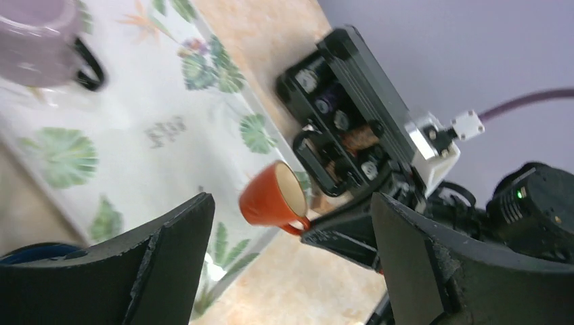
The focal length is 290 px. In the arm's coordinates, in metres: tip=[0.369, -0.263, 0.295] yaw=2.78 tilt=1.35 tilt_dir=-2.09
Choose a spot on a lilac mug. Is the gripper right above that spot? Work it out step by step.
Lilac mug: pixel (45, 53)
Going straight down, the gripper lands at: (161, 254)
Gap right in the image ≈ -0.157 m
Gap up in the image ≈ 0.166 m
Image right, in the arm's axes = (cos(yaw), sin(yaw)) = (cos(2.78), sin(2.78)) = (-0.935, 0.354)
Image up, in the arm's axes = (-sin(yaw), cos(yaw)) = (-0.354, -0.935)
Move = gap right × image right + gap up × image up = -0.157 × (-0.935, 0.354) + 0.166 × (-0.354, -0.935) = (0.088, -0.211) m
Goal = tip + move = (0.369, -0.263) + (0.088, -0.211) = (0.457, -0.474) m
Distance to move = √(0.088² + (-0.211)²) = 0.229 m
Lined up (within 0.02 m)? 0.229 ≥ 0.02, so no
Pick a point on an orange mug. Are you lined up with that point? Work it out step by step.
Orange mug: pixel (271, 199)
Going straight down, the gripper lands at: (161, 254)
Gap right in the image ≈ 0.058 m
Gap up in the image ≈ 0.040 m
Image right, in the arm's axes = (cos(yaw), sin(yaw)) = (cos(2.78), sin(2.78)) = (-0.935, 0.354)
Image up, in the arm's axes = (-sin(yaw), cos(yaw)) = (-0.354, -0.935)
Move = gap right × image right + gap up × image up = 0.058 × (-0.935, 0.354) + 0.040 × (-0.354, -0.935) = (-0.068, -0.017) m
Goal = tip + move = (0.369, -0.263) + (-0.068, -0.017) = (0.301, -0.280) m
Distance to move = √((-0.068)² + (-0.017)²) = 0.070 m
Lined up (within 0.02 m)? 0.070 ≥ 0.02, so no
